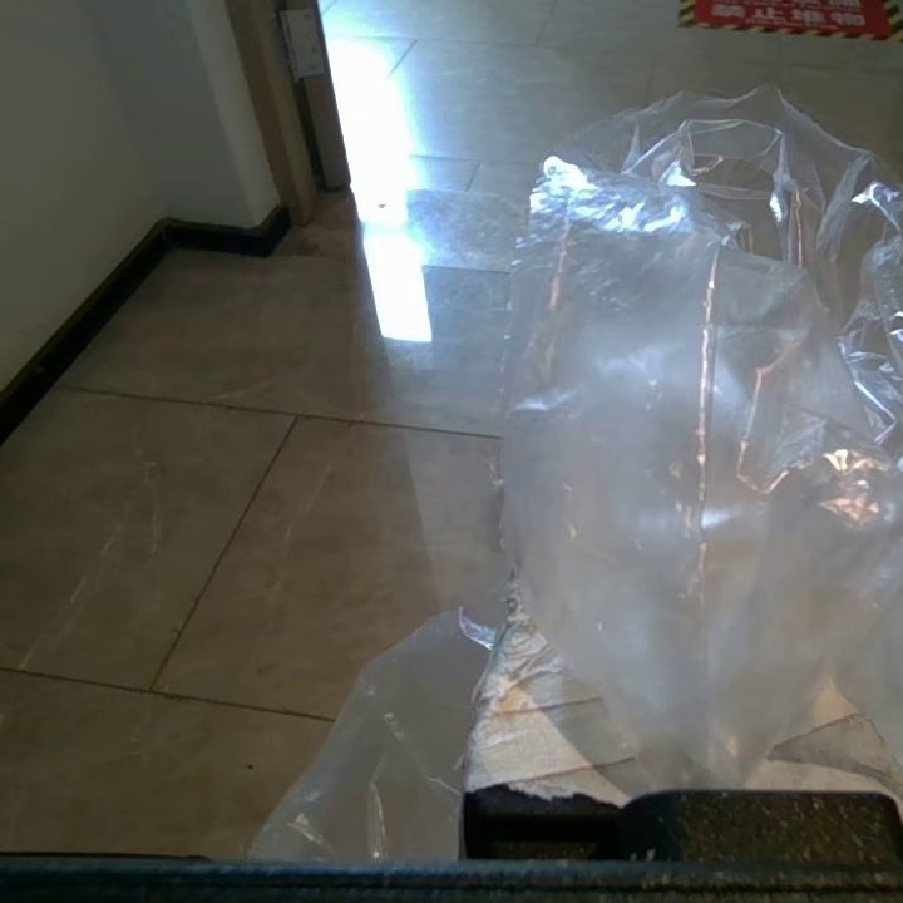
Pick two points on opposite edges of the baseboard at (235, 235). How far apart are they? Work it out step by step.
Actual size ≈ 19.9 cm
Edges: (169, 244), (288, 229)
Apparent size = √((288 − 169)² + (244 − 229)²) = 120 px
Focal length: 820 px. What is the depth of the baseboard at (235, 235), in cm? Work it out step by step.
Depth = focal length × actual size ÷ apparent size = 820 × 19.9 ÷ 120 = 136.0 cm
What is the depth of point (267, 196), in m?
1.355
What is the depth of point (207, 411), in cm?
110.7
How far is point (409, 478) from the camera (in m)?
1.024
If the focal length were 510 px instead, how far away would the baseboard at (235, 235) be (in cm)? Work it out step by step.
Depth = focal length × actual size ÷ apparent size = 510 × 19.9 ÷ 120 = 84.6 cm
